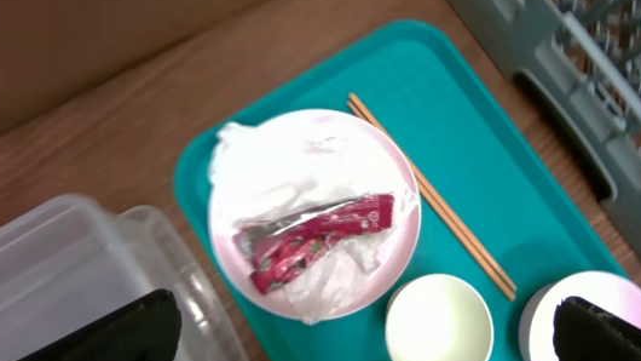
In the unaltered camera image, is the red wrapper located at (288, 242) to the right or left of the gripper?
left
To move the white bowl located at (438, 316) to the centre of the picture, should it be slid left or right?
left
